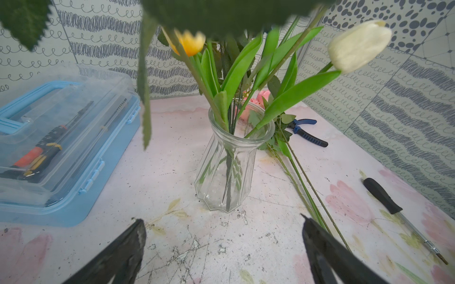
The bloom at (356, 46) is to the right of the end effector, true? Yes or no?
Yes.
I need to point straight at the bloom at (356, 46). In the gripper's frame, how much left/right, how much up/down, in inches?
Right: 4.6 inches / up: 3.6 inches.
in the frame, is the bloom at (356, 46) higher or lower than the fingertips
Higher.
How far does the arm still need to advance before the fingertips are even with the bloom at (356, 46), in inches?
3.8 inches.
